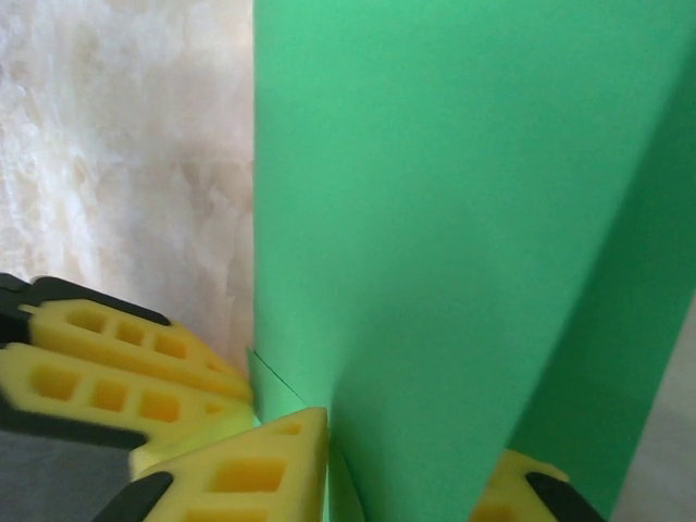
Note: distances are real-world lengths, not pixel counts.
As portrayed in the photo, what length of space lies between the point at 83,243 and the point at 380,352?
7.47 inches

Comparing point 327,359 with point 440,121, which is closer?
point 440,121

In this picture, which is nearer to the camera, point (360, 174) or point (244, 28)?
point (360, 174)

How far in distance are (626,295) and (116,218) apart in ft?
0.600

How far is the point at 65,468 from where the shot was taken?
80 millimetres

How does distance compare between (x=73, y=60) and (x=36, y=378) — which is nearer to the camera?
(x=36, y=378)

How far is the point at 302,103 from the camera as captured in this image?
0.329 ft

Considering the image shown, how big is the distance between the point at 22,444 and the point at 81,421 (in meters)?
0.011

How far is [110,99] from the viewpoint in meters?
0.167

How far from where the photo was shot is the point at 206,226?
139 millimetres

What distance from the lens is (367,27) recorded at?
8.1 centimetres

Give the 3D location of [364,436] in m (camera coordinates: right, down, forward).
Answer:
(0.003, 0.033, 0.082)

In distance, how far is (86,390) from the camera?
3.77 inches

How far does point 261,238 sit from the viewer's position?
4.80 inches

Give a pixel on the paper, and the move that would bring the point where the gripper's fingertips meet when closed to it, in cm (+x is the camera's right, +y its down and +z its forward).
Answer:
[435, 216], offset (1.3, -4.3, -2.6)

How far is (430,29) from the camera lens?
6.8 centimetres

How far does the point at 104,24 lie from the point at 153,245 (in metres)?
0.086

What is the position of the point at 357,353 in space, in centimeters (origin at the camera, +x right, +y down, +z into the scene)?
(0.2, 1.8, 8.6)
